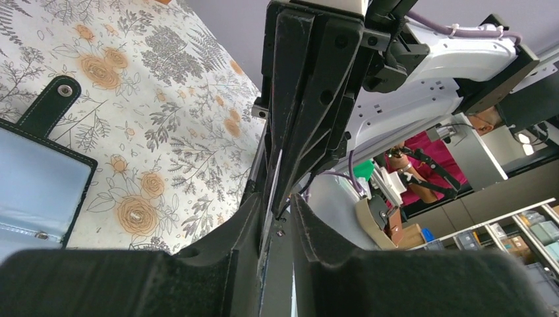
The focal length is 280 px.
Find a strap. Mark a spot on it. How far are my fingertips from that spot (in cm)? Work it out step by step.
Where the fingertips would meet: at (276, 197), depth ≈ 14.9 cm
Strap: at (58, 96), depth ≈ 23.3 cm
Ahead = object depth - fingertip depth = 23.3 - 14.9 = 8.4 cm
Right of the fingertips ≈ -18.2 cm
Down from the fingertips ≈ -7.3 cm
Total distance = √(ahead² + right² + down²) = √(8.4² + (-18.2)² + (-7.3)²) = 21.3 cm
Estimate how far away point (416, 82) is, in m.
0.45
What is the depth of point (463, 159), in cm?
99.7
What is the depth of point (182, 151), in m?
0.36
